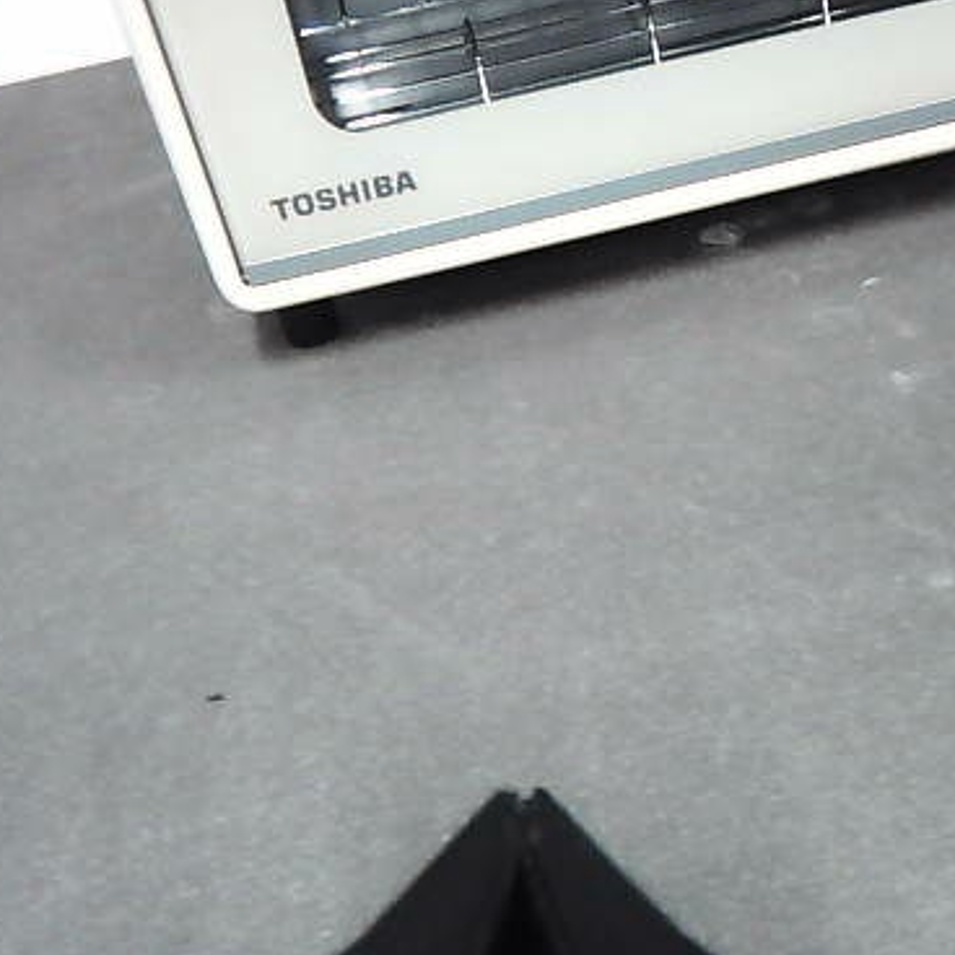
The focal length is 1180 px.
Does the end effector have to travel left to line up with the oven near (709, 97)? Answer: Nope
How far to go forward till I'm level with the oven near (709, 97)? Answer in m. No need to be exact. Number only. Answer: 0.27
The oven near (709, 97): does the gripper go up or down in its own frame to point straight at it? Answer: up
